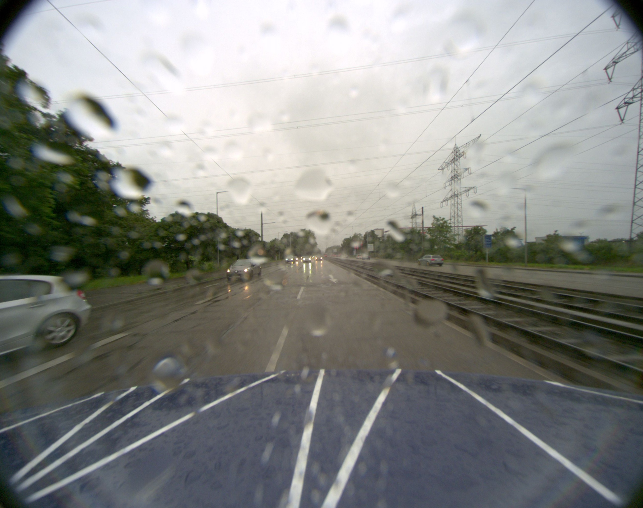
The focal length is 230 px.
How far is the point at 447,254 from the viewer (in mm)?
41498

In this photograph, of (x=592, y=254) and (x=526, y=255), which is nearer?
(x=592, y=254)

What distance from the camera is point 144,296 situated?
965cm

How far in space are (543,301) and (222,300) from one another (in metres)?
12.0

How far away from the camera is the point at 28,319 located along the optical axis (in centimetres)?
379

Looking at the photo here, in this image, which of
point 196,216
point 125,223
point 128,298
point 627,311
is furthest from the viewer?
point 125,223

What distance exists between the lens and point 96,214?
56.7 feet

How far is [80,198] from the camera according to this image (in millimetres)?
15494

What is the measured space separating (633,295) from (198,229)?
25.9 m

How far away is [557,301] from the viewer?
7874 millimetres

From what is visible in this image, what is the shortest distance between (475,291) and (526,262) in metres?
25.1

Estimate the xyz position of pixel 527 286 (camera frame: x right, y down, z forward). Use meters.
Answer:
(10.05, 1.47, 11.09)

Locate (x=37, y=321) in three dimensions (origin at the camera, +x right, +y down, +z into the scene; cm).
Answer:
(-494, 112, 391)

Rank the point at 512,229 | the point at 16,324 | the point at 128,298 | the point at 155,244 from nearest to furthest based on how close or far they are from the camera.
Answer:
1. the point at 16,324
2. the point at 128,298
3. the point at 155,244
4. the point at 512,229

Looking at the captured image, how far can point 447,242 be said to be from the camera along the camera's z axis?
4438 cm

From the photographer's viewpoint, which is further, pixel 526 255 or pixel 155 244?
pixel 526 255

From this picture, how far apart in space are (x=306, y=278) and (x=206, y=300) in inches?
286

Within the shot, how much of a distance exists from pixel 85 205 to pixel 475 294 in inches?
1046

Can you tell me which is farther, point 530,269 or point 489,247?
point 489,247

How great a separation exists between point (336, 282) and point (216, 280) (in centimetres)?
882

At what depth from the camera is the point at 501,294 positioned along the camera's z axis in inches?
387

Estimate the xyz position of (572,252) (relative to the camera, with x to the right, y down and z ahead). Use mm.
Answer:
(25760, -446, 23271)

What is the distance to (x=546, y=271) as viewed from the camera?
62.9ft
